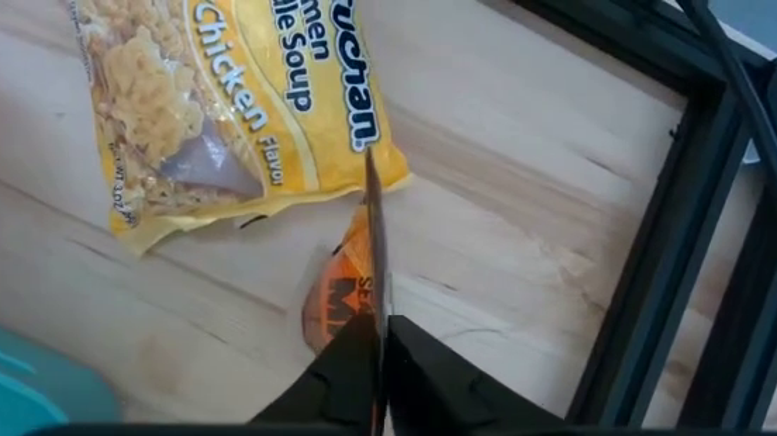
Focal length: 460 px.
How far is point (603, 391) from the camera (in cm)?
20.3
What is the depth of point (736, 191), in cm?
23.0
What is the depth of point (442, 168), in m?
0.209
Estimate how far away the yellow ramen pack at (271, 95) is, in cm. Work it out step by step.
Physical size: about 10.2 cm
Endpoints: (96, 128), (373, 77)
Size in pixels = sqrt((373 - 96)^2 + (128 - 77)^2) = 282 px
Depth = focal length * physical size / size in pixels = 460 * 10.2 / 282 = 16.6 cm
